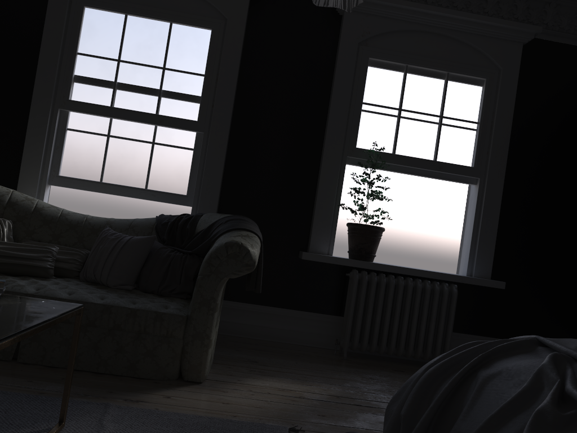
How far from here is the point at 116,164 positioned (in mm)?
4801

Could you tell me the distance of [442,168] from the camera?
16.3 ft

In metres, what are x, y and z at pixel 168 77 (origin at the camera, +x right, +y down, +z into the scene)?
(-1.16, -1.43, 4.80)

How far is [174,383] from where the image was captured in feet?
10.3

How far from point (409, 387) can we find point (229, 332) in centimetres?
269

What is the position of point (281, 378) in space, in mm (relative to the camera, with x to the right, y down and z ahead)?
(-51, 1102, 3635)

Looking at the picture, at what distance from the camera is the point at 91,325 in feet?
10.4

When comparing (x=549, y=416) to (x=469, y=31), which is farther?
(x=469, y=31)

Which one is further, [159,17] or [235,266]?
[159,17]

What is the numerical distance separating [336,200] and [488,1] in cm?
258

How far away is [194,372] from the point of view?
126 inches

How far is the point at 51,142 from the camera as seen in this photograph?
4676mm

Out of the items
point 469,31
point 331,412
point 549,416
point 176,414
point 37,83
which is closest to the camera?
point 549,416

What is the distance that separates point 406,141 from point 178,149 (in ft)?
7.39

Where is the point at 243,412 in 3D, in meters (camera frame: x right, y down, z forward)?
(-0.25, 1.05, 2.81)

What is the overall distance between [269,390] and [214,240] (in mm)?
1123

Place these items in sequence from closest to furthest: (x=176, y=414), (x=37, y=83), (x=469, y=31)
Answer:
(x=176, y=414) → (x=37, y=83) → (x=469, y=31)

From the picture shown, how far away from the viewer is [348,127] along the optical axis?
491 cm

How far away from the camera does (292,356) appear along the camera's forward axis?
4.39m

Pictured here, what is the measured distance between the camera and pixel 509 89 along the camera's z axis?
16.5ft

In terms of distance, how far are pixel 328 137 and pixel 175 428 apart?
3.19 m

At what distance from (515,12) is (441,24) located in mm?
875

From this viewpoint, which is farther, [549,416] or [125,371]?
[125,371]
